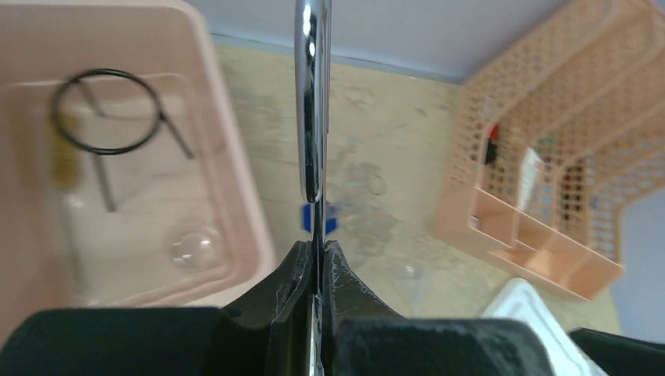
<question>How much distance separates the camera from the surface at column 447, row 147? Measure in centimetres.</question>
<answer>Approximately 60.2 cm.</answer>
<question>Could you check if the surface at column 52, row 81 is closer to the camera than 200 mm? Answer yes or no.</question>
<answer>No.</answer>
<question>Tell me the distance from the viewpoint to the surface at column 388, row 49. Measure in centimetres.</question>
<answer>Approximately 57.0 cm.</answer>
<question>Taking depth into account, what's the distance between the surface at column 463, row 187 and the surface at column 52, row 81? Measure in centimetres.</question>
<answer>Approximately 53.0 cm.</answer>
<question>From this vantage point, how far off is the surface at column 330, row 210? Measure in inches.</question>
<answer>Approximately 19.1 in.</answer>
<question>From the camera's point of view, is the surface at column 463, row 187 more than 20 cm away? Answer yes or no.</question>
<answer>Yes.</answer>
